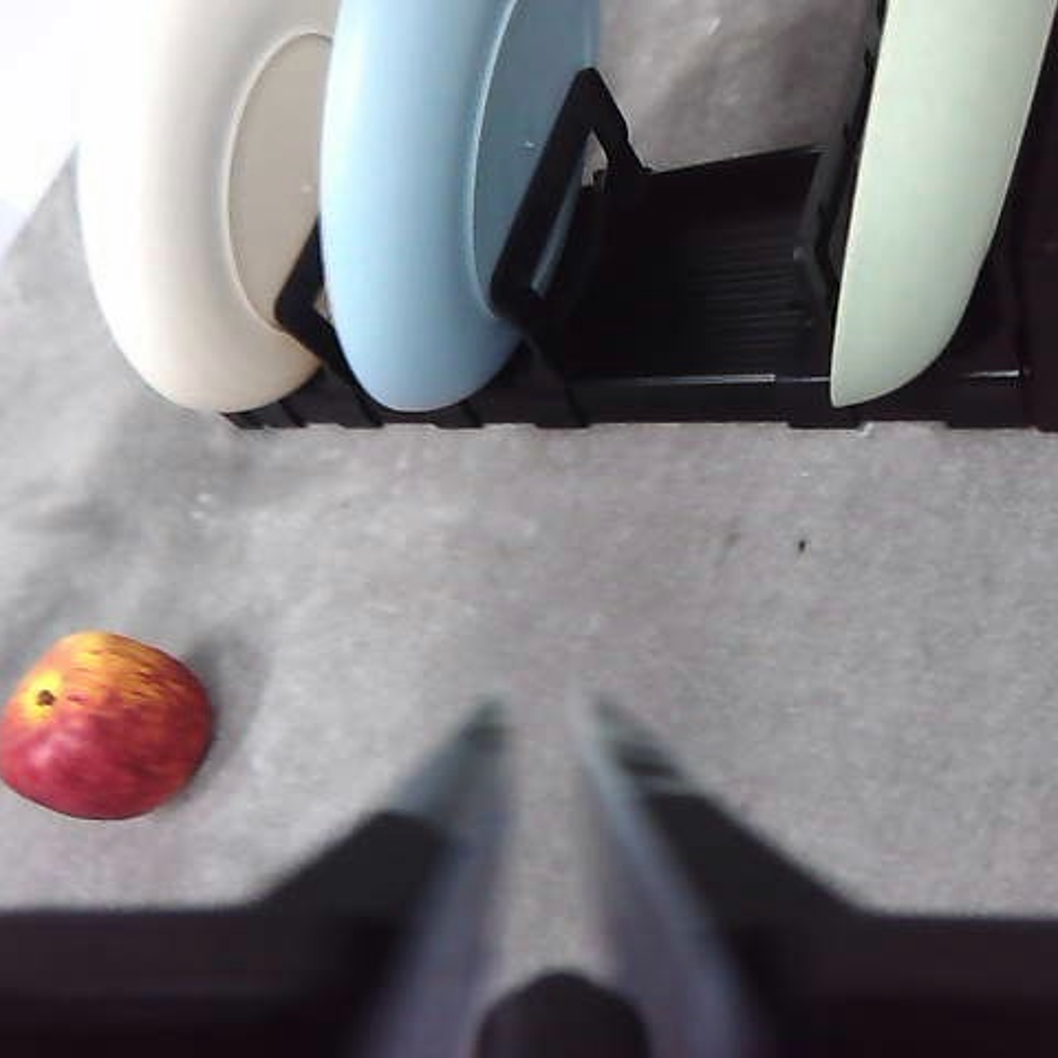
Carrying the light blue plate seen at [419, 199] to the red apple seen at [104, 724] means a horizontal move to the left in the frame.
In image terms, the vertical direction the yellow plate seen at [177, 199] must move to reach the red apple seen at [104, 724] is down.
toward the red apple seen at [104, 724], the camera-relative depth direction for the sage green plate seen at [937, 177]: farther
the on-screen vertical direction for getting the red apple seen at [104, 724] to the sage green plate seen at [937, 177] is up
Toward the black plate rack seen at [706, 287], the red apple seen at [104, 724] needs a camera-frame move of 22.8 cm right, 16.7 cm up and 1.3 cm forward.
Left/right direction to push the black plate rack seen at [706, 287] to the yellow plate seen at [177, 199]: left.
